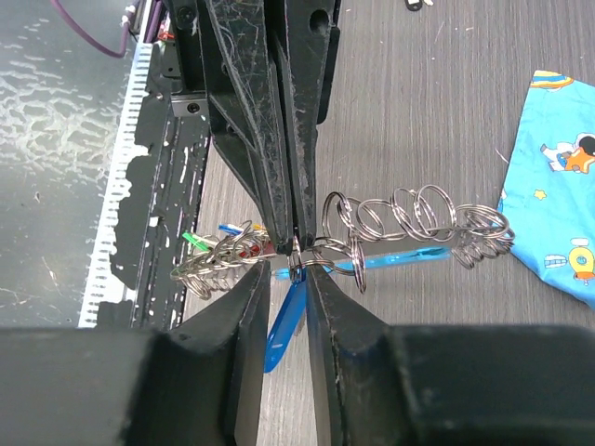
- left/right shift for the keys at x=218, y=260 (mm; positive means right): -33
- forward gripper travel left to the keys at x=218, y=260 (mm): 17
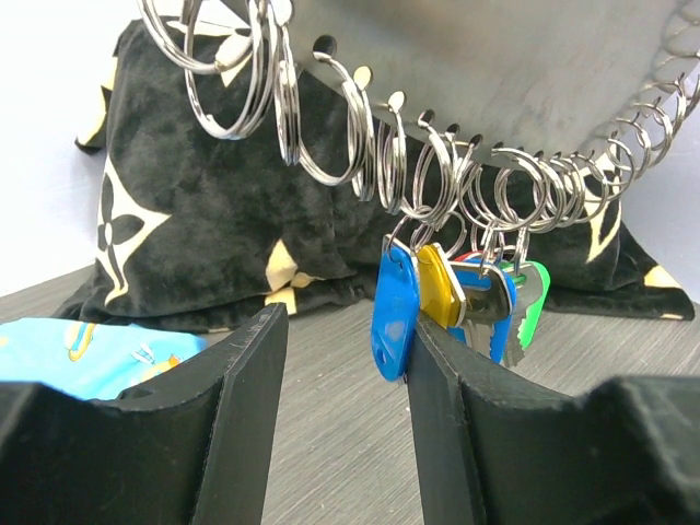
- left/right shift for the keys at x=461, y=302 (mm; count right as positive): 34
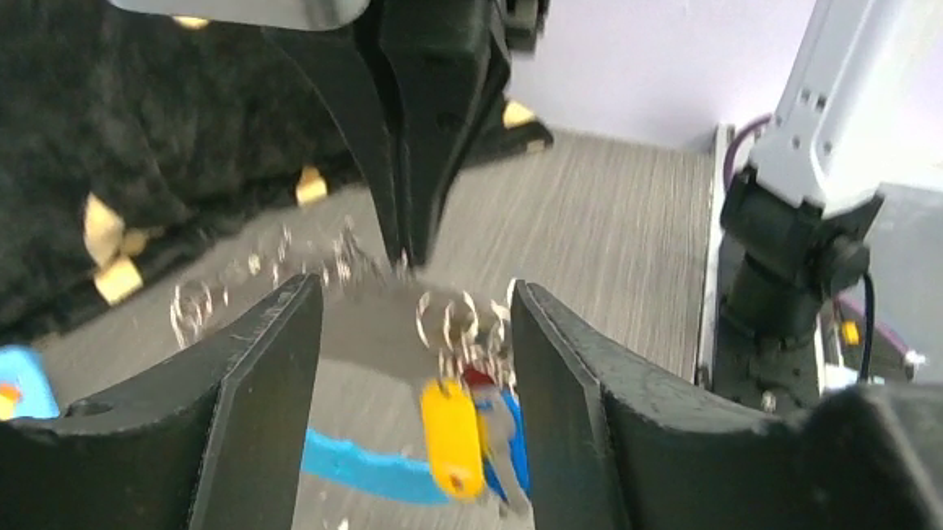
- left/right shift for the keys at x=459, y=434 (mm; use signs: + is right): 16
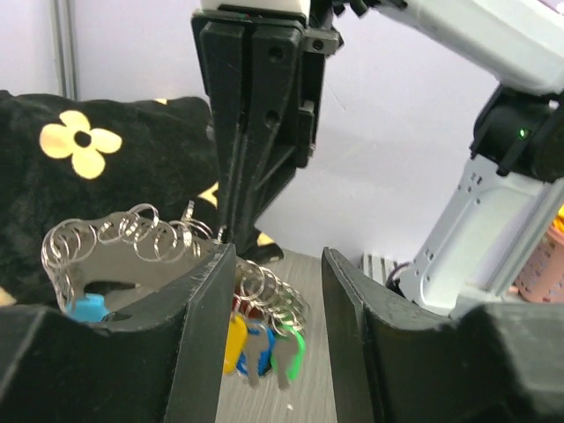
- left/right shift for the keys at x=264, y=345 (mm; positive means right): -7
